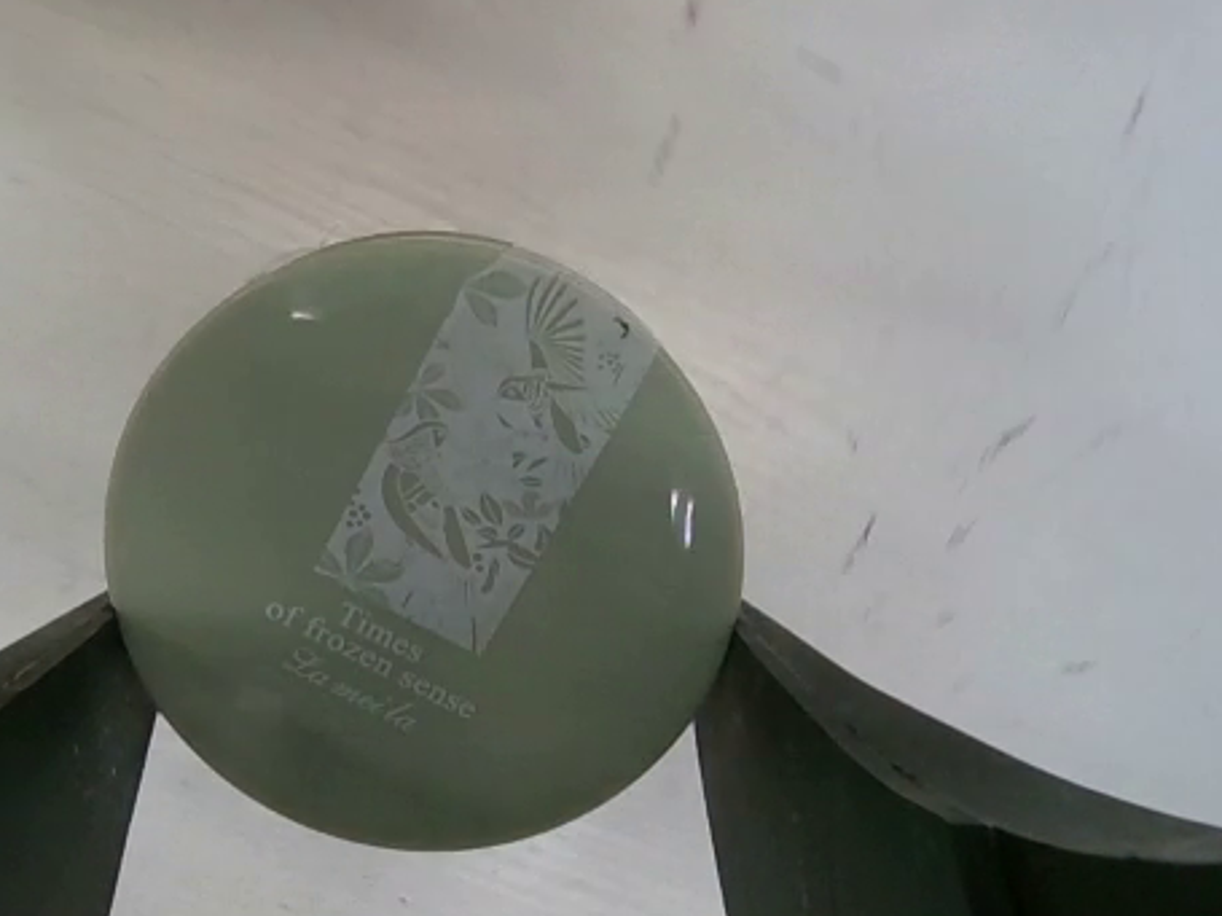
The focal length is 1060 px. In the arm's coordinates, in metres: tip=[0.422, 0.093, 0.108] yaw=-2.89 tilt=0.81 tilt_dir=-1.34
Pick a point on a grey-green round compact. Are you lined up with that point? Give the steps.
Grey-green round compact: pixel (425, 543)
Going straight down, the gripper lands at: (426, 611)
Error right in the picture: about -0.001 m
Error up in the picture: about 0.014 m
Picture right, in the arm's axes = (cos(yaw), sin(yaw)) = (cos(-2.89), sin(-2.89)) = (-0.969, -0.249)
Picture up, in the arm's axes = (-sin(yaw), cos(yaw)) = (0.249, -0.969)
Move = error right * picture right + error up * picture up = -0.001 * (-0.969, -0.249) + 0.014 * (0.249, -0.969) = (0.004, -0.013) m
Goal = tip + move = (0.422, 0.093) + (0.004, -0.013) = (0.426, 0.080) m
Length of the move = sqrt(0.004^2 + (-0.013)^2) = 0.014 m
Lined up (within 0.02 m)? 0.014 < 0.02, so yes
